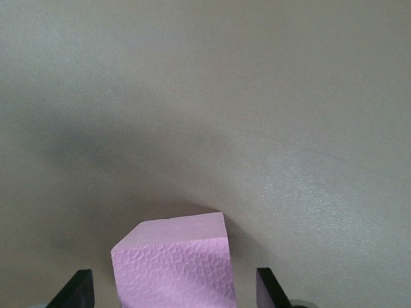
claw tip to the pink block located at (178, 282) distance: 3.3cm
